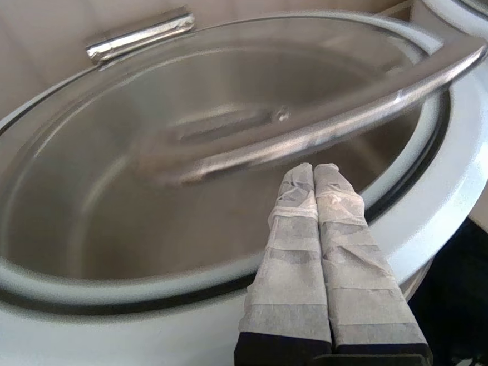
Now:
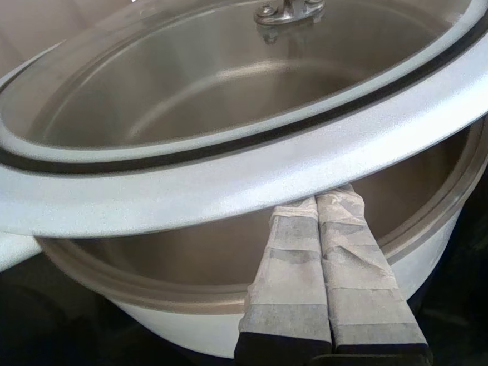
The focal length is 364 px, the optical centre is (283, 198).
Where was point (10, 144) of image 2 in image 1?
out of view
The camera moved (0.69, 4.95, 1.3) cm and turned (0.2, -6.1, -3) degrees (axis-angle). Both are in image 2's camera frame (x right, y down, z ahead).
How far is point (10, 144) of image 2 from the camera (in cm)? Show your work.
In image 1: out of view, so can't triangulate
Estimated depth ~ 16.1 cm
